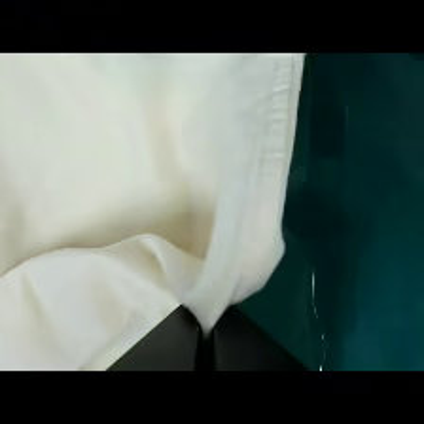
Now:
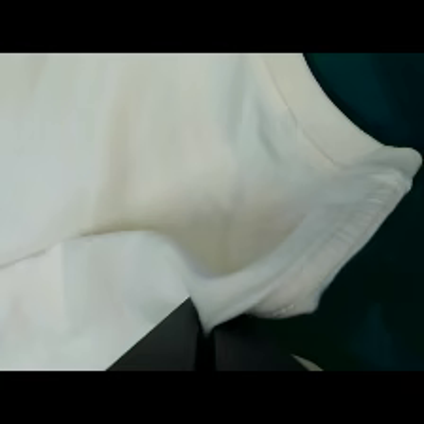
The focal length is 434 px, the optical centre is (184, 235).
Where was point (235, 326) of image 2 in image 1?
on the gripper
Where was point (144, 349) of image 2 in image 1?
on the gripper
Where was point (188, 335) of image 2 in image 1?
on the gripper
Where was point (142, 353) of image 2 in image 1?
on the gripper
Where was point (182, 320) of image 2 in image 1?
on the gripper
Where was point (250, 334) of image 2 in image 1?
on the gripper
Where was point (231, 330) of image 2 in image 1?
on the gripper
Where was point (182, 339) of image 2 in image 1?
on the gripper
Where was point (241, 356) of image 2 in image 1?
on the gripper
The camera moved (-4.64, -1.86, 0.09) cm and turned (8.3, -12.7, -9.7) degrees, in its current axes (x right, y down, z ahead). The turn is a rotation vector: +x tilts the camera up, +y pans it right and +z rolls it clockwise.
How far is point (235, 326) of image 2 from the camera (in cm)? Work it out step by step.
Match in image 1: it moves with the camera, so can't triangulate
Estimated depth: about 12.9 cm
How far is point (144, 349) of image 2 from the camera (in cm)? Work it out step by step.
Match in image 1: it moves with the camera, so can't triangulate
Estimated depth: about 11.6 cm
